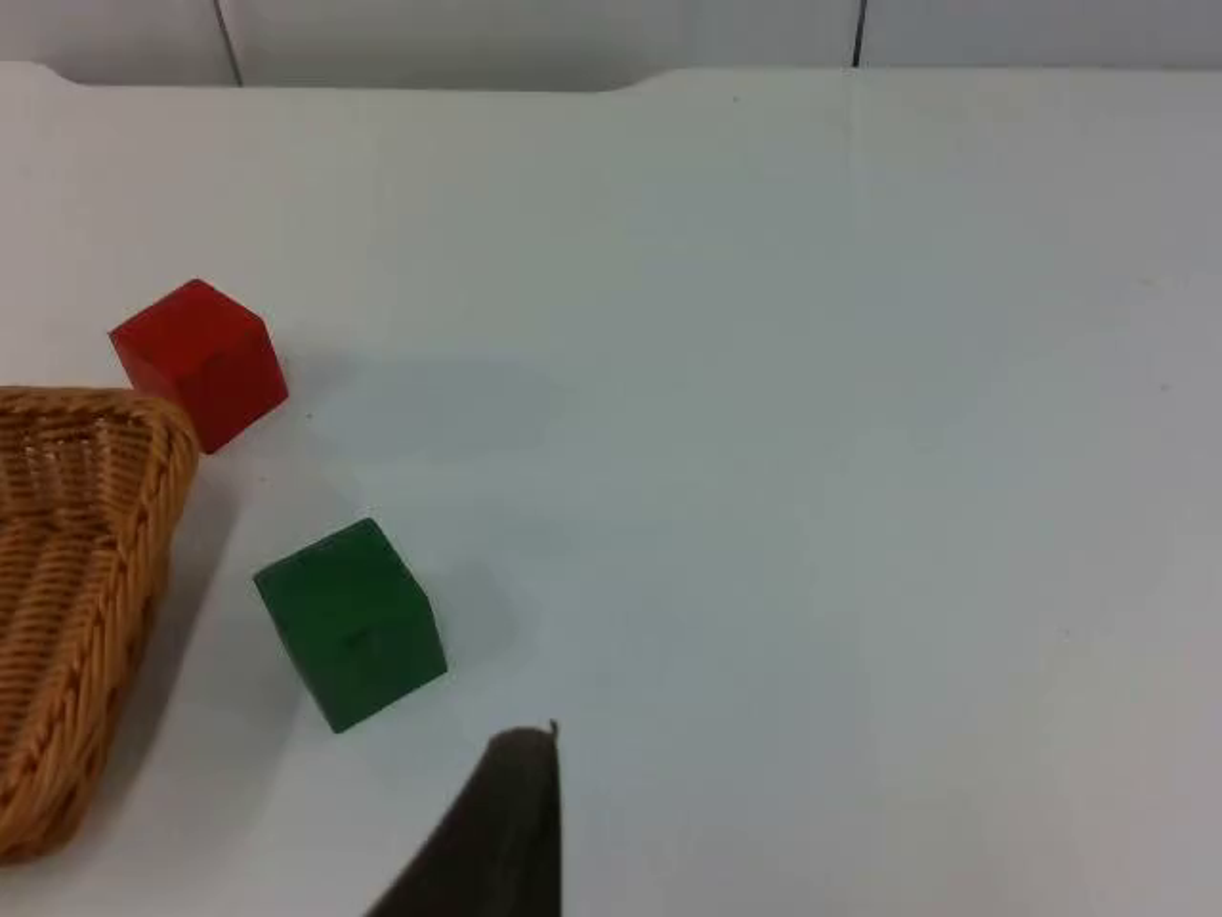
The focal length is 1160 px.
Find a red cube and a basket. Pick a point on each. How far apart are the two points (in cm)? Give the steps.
Red cube: at (197, 348), depth ~ 51.2 cm
Basket: at (96, 463), depth ~ 47.8 cm
Gap in the image plane ~ 5.9 cm
Depth gap = 51.2 - 47.8 = 3.4 cm
Straight-line distance = sqrt(gap in the image plane**2 + depth gap**2) = sqrt(5.9**2 + 3.4**2) = 6.8 cm
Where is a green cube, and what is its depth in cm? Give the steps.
Pixel: (346, 602)
Edge pixels: (313, 545), (397, 697)
Size in pixels = sqrt((397 - 313)**2 + (697 - 545)**2) = 174 px
Physical size ~ 6.6 cm
Distance from the camera = focal length * physical size / size in pixels = 1160 * 6.6 / 174 = 44.0 cm
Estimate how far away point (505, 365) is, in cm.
57.2
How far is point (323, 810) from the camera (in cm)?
42.1
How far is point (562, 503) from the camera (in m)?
0.513
